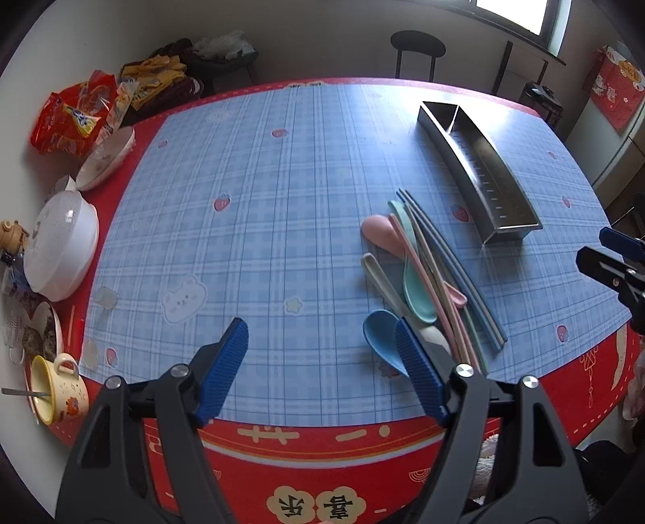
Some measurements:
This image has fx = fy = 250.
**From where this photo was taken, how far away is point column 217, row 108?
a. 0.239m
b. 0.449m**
b

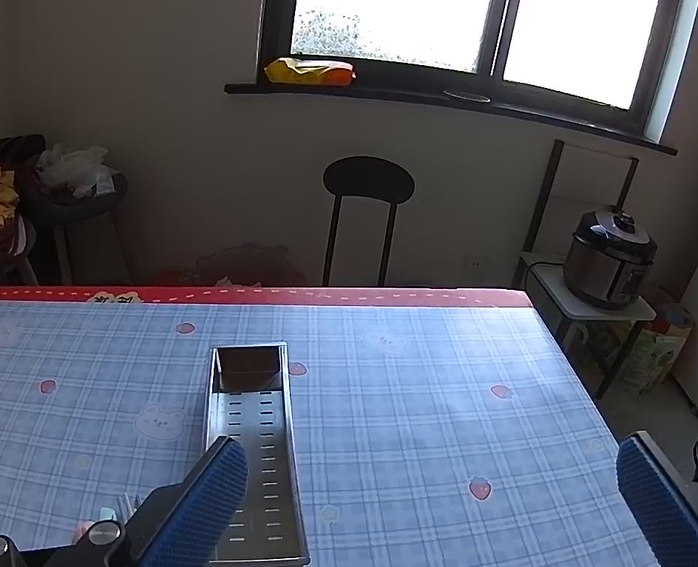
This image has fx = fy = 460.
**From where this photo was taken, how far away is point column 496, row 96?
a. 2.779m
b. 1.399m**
b

